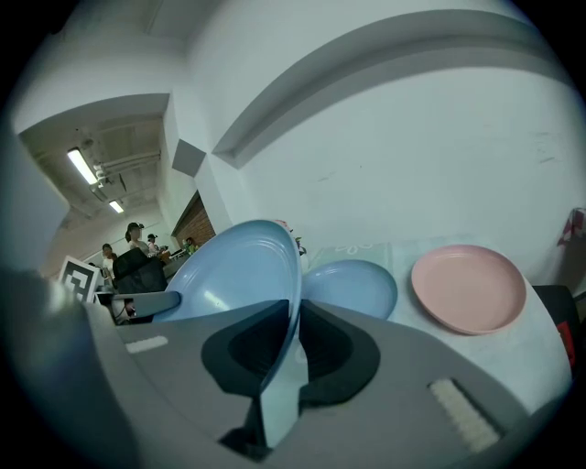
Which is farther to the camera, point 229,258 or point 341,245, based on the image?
point 341,245

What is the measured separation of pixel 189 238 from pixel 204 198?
7.195 feet

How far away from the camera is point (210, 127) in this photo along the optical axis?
0.656 metres

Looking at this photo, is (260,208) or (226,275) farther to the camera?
(260,208)

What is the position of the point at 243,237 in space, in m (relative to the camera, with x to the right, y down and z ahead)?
(-0.079, 0.012, 0.198)

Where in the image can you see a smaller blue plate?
[352, 286]

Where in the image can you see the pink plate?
(468,286)

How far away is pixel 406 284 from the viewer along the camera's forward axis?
0.853ft

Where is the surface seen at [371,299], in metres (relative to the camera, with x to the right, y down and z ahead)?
(0.165, 0.155, 0.263)

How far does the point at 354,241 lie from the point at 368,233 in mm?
79

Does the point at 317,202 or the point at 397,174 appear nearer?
the point at 397,174

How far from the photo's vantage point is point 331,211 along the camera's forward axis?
24.99 inches

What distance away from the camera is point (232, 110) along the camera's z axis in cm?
52.0

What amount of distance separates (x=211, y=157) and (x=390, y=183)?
989mm

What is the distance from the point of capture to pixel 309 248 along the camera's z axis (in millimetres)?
805

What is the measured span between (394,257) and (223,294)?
1.404 feet

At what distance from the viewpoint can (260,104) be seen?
0.494m

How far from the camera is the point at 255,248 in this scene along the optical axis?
0.184m

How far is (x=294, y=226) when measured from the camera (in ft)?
2.638
